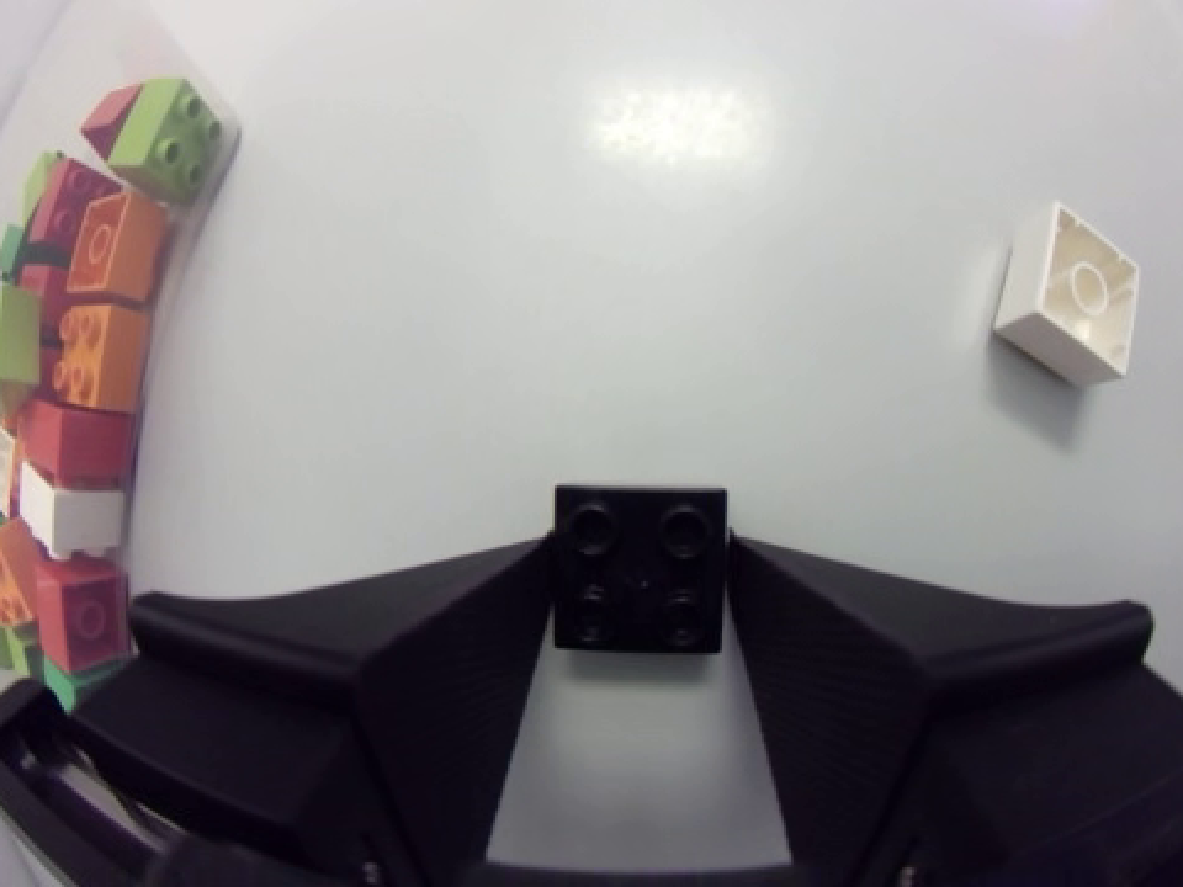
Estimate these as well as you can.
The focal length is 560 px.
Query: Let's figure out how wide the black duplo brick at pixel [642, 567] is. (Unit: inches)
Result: 1.2 inches
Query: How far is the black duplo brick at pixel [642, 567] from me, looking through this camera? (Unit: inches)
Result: 3.7 inches
